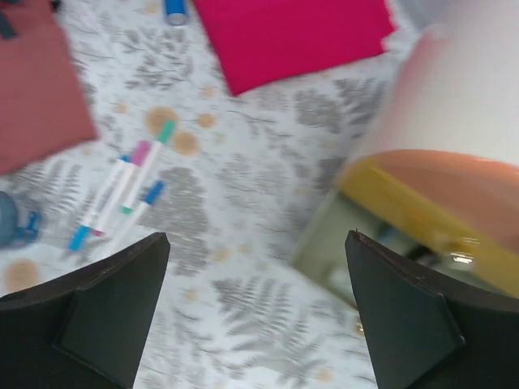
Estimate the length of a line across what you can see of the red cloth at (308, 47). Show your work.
Physical span ≈ 21.8 cm
Edge pixels: (213, 47), (381, 47)
Apparent span = 381 - 213 = 168 px
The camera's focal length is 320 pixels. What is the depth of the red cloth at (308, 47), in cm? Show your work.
Distance = focal length · physical span / apparent span = 320 · 21.8 / 168 = 41.5 cm
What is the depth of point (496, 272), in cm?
26.4
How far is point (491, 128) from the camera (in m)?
0.169
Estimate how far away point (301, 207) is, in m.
0.392
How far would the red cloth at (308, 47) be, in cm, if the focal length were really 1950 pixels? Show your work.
Distance = focal length · physical span / apparent span = 1950 · 21.8 / 168 = 253.0 cm
